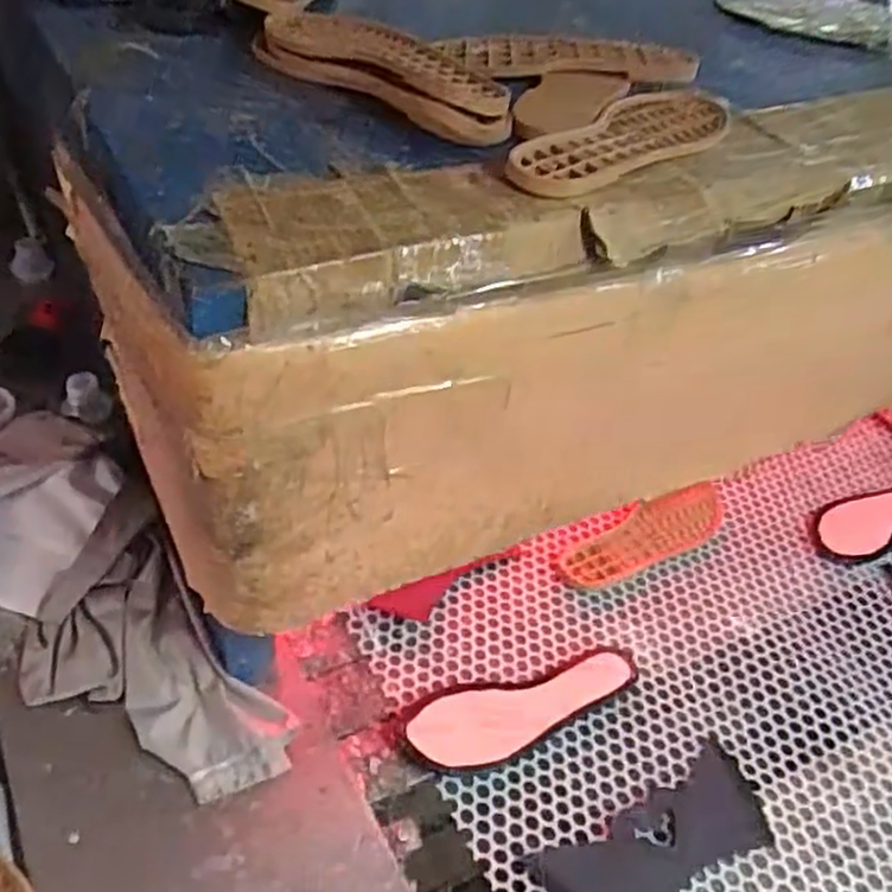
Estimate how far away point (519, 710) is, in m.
0.753
